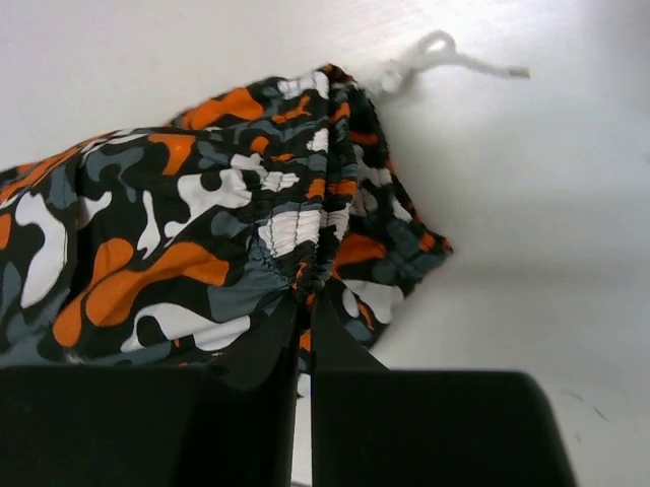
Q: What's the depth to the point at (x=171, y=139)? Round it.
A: 0.17 metres
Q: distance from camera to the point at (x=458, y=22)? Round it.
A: 0.23 metres
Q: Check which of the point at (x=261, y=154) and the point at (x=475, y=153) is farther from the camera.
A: the point at (x=475, y=153)
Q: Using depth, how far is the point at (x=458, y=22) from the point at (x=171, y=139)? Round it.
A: 0.17 metres
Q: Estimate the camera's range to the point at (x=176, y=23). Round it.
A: 0.30 metres
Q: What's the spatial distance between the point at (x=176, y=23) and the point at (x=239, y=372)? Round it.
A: 0.31 metres
